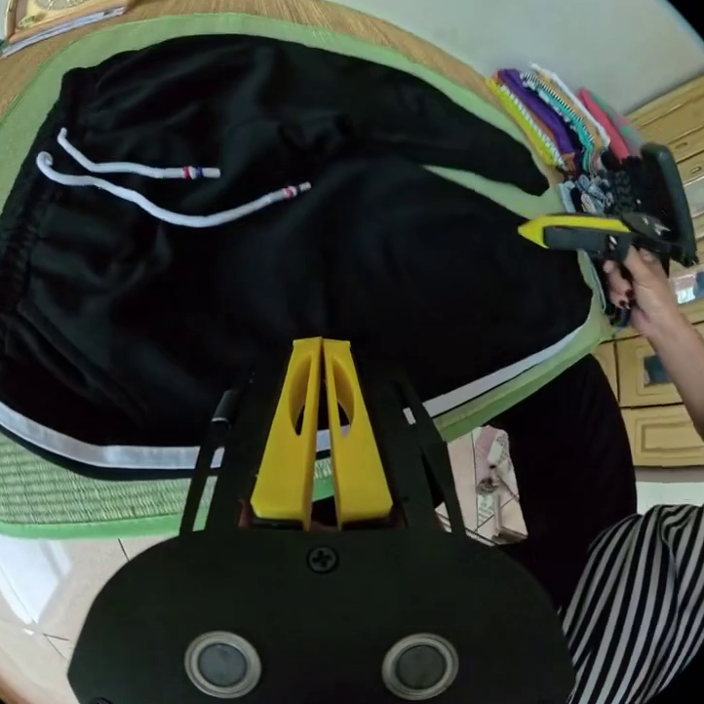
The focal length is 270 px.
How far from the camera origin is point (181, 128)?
0.448ft

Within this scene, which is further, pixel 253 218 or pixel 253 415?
pixel 253 218

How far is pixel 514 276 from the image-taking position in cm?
29.1

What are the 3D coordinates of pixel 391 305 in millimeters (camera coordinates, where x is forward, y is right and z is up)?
(201, 29, 34)

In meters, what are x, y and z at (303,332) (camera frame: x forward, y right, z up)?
(0.164, -0.029, 0.012)

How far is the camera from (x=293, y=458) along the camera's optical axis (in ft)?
0.237

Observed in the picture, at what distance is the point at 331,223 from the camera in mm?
185

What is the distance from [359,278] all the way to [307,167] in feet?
0.318

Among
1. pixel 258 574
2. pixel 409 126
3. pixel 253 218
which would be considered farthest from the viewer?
pixel 409 126

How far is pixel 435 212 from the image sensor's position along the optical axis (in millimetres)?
243

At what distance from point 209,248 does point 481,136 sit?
45.1cm

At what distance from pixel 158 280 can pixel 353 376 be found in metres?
0.115

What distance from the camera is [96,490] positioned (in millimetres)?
96

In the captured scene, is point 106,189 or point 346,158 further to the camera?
point 346,158

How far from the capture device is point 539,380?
0.286m

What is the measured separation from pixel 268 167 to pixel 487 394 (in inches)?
10.15

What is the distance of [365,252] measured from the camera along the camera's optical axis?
0.644 ft

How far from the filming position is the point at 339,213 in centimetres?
19.0

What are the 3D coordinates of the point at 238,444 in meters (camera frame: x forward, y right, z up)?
(0.073, -0.033, -0.027)

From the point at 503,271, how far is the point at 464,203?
0.289 feet

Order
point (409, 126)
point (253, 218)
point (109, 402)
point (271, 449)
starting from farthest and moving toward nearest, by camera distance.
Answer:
point (409, 126) > point (253, 218) > point (109, 402) > point (271, 449)

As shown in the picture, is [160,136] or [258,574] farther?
[160,136]

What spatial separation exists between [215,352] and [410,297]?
0.148 meters
